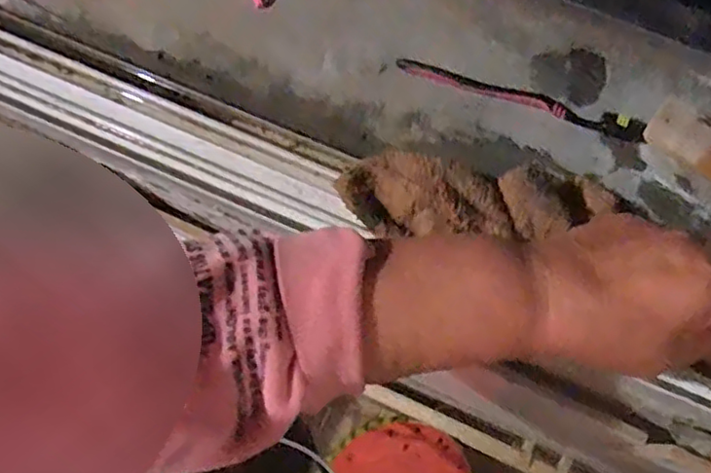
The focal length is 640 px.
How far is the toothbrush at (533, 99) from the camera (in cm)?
47.0
